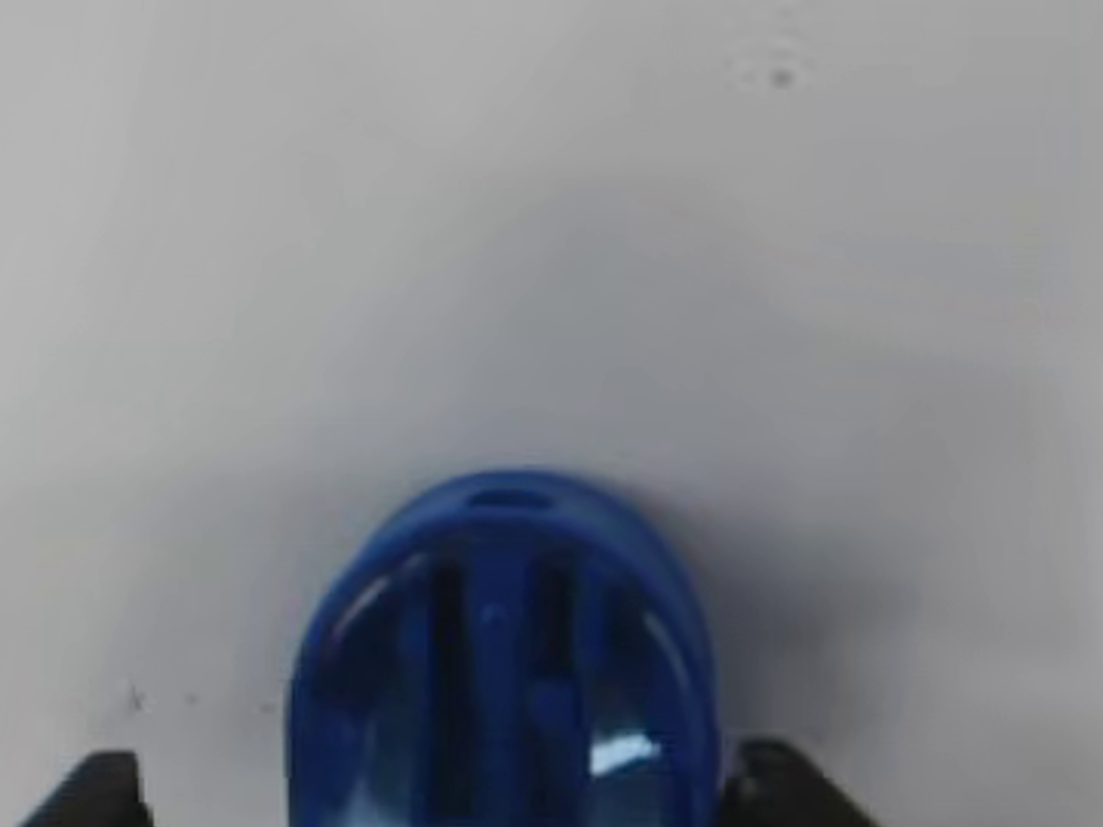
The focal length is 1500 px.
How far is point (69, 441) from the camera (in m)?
0.147
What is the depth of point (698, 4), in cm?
12.9
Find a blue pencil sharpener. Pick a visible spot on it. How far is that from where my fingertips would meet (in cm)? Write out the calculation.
Where the fingertips would meet: pixel (421, 791), depth ≈ 12.1 cm
Blue pencil sharpener: pixel (502, 708), depth ≈ 12.7 cm
Ahead = object depth − fingertip depth = 12.7 − 12.1 = 0.6 cm
Right of the fingertips ≈ 0.7 cm
Down from the fingertips ≈ -0.6 cm
Total distance = √(ahead² + right² + down²) = √(0.6² + 0.7² + (-0.6)²) = 1.1 cm
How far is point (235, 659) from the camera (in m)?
0.148
